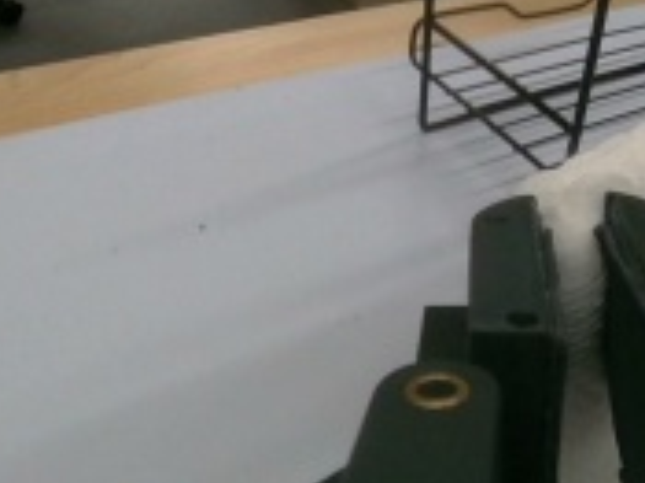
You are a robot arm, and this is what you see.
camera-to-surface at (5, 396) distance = 29 centimeters
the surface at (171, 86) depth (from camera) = 48 centimeters
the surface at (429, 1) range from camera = 37 centimeters
